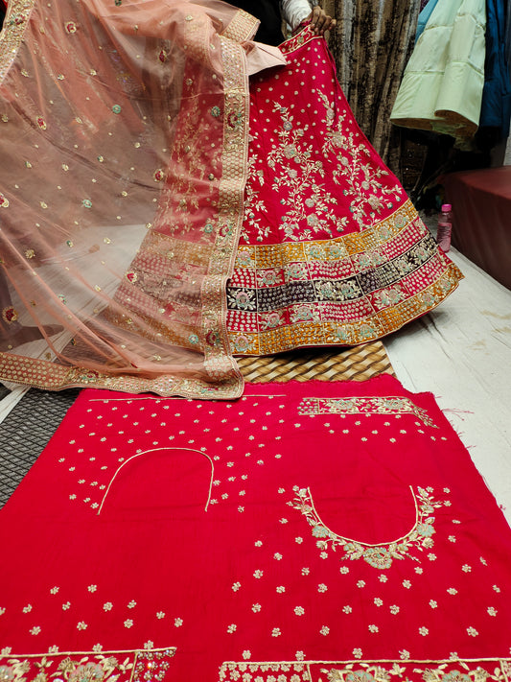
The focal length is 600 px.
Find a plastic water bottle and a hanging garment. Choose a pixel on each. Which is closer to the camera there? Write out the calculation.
Plastic water bottle: pixel (445, 227), depth ~ 260.6 cm
Hanging garment: pixel (322, 223), depth ~ 187.3 cm
Compare the depths: 187.3 < 260.6
Closer: hanging garment
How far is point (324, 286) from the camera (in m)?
1.82
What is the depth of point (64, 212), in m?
1.62
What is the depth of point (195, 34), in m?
1.72
